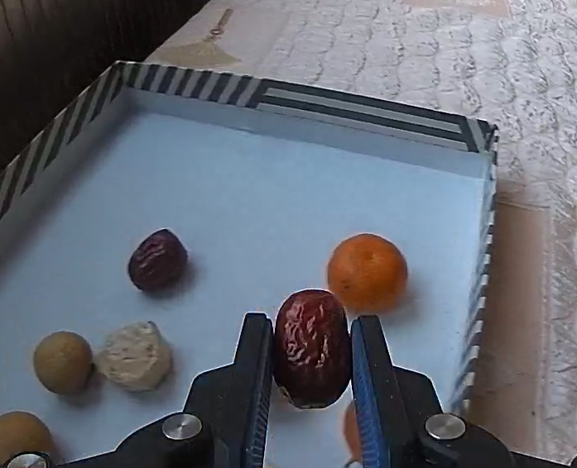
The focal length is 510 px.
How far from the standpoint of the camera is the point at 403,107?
0.24 m

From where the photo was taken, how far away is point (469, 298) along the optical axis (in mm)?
202

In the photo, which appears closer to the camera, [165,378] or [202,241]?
[165,378]

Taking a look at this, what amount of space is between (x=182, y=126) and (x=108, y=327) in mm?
136

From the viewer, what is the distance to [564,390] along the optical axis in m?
0.18

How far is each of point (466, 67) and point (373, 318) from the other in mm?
281

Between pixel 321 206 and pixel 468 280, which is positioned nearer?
pixel 468 280

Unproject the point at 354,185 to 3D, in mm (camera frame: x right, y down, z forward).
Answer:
(33, -24, 256)

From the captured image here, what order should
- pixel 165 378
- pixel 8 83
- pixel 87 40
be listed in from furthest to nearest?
pixel 87 40 > pixel 8 83 > pixel 165 378

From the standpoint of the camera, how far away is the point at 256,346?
4.16 inches

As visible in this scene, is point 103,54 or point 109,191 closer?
point 109,191

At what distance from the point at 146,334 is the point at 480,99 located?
25.2 cm

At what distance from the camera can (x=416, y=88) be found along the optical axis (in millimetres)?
320

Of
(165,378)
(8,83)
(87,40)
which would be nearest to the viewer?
(165,378)

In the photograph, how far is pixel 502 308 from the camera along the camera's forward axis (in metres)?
0.20

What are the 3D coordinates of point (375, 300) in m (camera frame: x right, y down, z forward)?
(0.033, 0.025, 0.191)

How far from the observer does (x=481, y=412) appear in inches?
6.87

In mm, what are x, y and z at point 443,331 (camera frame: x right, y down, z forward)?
(62, 40, 198)

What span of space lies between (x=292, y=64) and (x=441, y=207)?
0.16 metres

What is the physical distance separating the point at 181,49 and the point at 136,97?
0.09 metres

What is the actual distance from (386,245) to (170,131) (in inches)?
6.16

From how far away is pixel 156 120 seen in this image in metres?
0.30

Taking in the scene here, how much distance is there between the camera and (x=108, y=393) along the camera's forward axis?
184 mm
